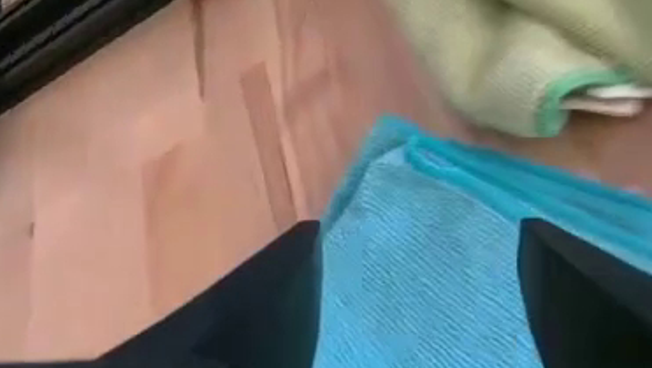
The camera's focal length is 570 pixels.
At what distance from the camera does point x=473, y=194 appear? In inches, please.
~8.2 inches.
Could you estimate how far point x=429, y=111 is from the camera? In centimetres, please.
~23.3 centimetres.
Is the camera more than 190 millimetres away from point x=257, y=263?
No.
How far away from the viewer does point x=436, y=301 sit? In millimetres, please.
~203 millimetres.
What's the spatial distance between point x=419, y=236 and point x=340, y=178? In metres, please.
~0.048 metres.
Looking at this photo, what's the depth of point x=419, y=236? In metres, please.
~0.214 metres.
